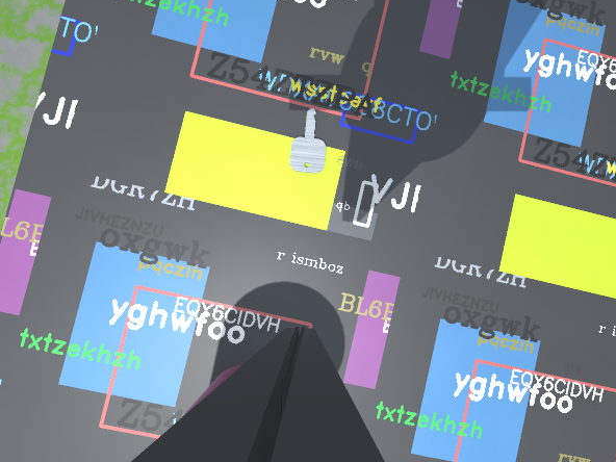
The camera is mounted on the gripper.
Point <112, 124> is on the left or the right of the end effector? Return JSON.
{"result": "left"}
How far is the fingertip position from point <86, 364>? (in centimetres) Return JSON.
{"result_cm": 19.3}
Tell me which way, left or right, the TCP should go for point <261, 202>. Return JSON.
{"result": "left"}
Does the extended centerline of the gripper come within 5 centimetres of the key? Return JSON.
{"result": false}
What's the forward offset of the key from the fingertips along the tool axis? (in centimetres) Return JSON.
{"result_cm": 10.6}
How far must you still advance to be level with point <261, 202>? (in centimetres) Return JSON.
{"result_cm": 10.8}
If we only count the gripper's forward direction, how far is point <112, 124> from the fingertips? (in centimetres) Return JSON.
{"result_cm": 10.2}
